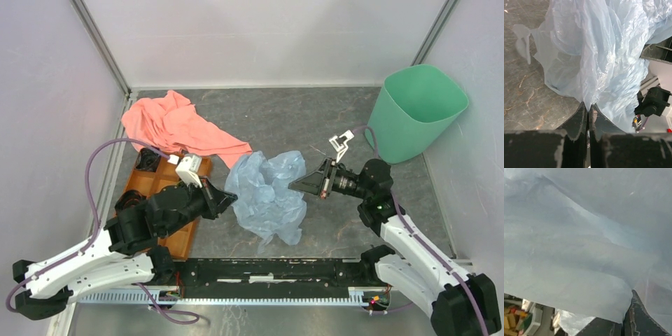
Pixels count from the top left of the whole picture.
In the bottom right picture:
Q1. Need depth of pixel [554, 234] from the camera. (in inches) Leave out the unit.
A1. 4.7

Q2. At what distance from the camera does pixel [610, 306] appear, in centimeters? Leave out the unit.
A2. 11.1

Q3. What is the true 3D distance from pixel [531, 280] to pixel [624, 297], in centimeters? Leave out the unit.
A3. 3.5

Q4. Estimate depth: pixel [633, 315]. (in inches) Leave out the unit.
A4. 4.1

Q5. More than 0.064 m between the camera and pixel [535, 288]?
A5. yes

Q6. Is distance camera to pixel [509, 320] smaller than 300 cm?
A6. no

